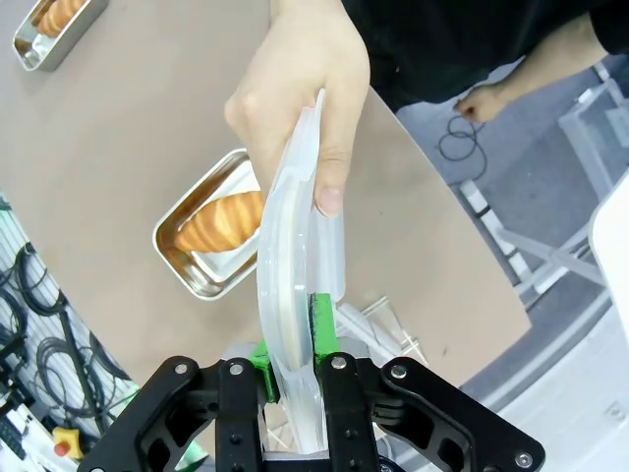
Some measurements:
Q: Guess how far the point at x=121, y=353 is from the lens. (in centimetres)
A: 53.8 cm
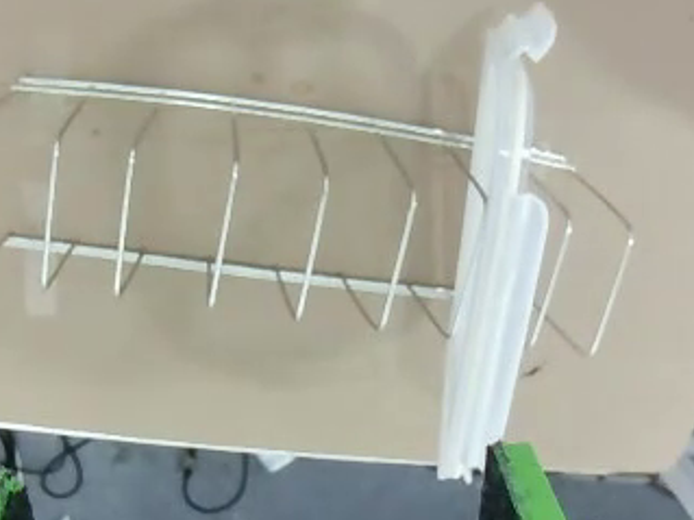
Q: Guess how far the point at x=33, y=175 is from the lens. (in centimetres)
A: 39.6 cm
